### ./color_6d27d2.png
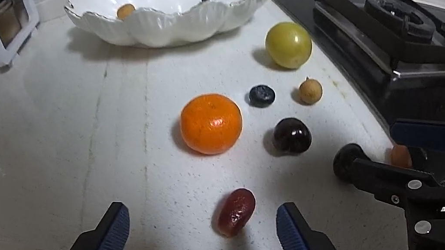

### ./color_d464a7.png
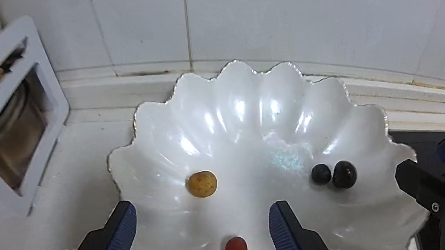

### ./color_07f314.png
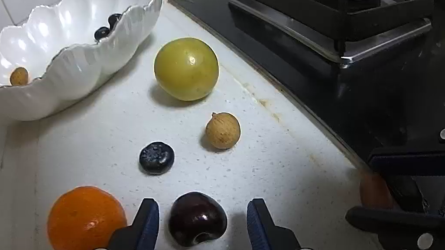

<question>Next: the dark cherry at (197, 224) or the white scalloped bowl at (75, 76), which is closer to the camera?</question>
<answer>The dark cherry</answer>
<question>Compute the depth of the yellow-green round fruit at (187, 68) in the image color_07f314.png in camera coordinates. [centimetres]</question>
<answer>~17.8 centimeters</answer>
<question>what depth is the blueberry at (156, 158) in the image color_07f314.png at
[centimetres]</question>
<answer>~16.0 centimeters</answer>
